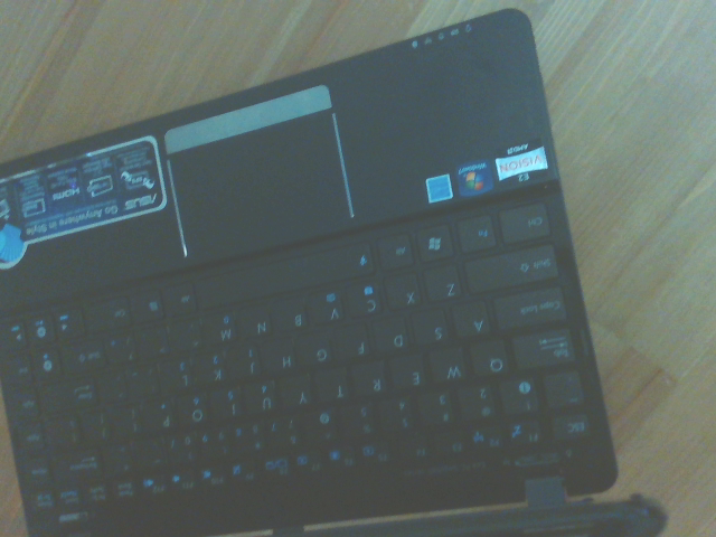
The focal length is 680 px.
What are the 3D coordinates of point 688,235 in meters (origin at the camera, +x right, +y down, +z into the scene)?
(0.139, -0.014, 0.287)

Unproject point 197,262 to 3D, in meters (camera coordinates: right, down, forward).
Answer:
(-0.077, -0.003, 0.326)

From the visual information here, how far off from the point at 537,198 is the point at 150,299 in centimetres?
18.9

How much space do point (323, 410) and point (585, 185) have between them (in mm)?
153

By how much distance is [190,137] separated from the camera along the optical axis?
0.326m

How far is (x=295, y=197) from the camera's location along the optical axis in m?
0.312

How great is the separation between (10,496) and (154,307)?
0.163 metres

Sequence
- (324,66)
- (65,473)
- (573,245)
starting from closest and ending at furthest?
(573,245), (324,66), (65,473)

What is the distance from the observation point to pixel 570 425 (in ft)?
0.932

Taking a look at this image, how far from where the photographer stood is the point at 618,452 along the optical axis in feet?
0.990

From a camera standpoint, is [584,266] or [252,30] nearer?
[584,266]

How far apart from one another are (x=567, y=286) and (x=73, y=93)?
0.265 metres

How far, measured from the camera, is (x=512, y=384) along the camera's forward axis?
0.289m

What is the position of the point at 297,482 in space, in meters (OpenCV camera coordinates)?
(-0.028, 0.100, 0.316)

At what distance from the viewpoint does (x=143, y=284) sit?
33.4 cm

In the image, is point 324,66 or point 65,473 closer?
point 324,66

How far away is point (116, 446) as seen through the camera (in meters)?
0.341

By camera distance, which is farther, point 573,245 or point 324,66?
point 324,66

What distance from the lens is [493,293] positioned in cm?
29.1

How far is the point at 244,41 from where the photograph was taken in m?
0.329

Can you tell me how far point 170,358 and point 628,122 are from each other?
235 mm

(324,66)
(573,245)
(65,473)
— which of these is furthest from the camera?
(65,473)

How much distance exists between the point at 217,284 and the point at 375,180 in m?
0.091
